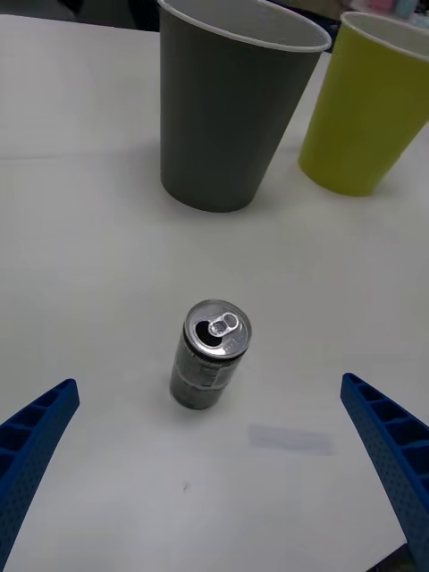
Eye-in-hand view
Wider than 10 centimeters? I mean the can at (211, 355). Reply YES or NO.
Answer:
NO
